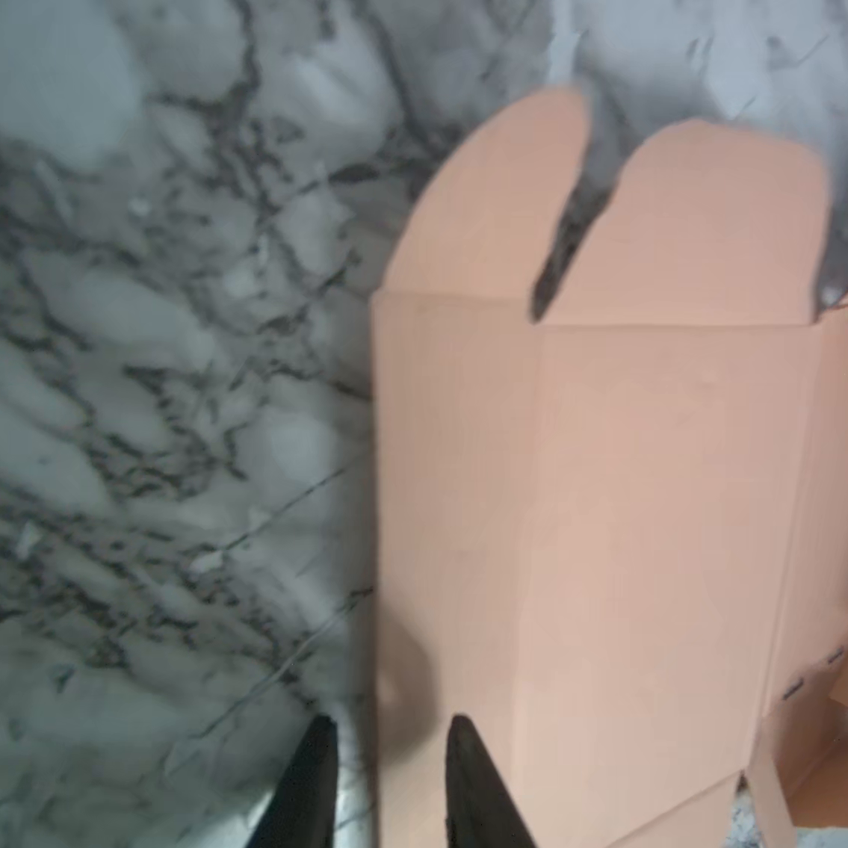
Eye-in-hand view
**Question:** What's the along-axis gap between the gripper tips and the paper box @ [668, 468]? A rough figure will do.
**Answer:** Still 51mm.

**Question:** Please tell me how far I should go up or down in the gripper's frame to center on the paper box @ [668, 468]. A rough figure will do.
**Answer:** I'd say 28mm up.

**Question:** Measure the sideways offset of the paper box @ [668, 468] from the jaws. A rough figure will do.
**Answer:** My estimate is 73mm to the right.

